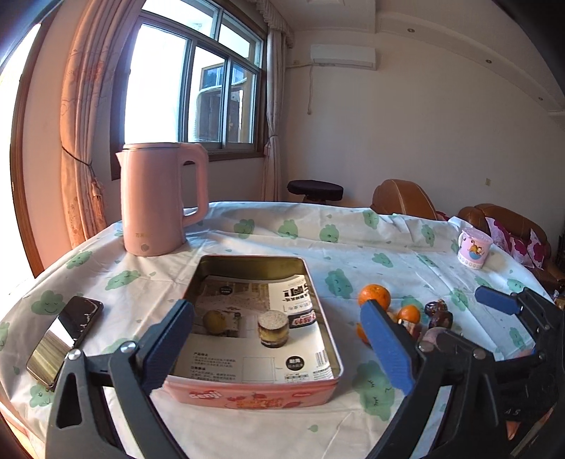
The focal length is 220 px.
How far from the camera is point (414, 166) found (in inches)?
80.70

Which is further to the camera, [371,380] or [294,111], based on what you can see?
[294,111]

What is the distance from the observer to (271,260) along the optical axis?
1.048 ft

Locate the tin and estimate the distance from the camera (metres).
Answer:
[247, 392], 0.131 metres

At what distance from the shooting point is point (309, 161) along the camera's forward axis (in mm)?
2491

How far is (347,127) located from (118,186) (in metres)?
2.355

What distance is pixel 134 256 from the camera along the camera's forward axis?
1.179 ft

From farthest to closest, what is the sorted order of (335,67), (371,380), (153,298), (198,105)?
(335,67) > (198,105) > (153,298) > (371,380)

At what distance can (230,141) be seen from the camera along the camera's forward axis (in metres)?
1.876

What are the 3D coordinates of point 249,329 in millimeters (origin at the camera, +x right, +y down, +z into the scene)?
(-31, 102, 235)

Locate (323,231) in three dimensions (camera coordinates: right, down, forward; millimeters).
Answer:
(105, -22, 472)

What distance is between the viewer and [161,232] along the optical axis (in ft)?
1.209

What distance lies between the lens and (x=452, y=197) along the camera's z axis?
1.971 metres

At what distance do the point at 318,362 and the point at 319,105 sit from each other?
2.700 metres

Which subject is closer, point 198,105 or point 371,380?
point 371,380

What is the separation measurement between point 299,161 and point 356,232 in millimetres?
2279

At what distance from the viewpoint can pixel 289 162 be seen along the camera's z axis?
2.577 m

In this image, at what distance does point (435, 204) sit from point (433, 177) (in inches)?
13.31
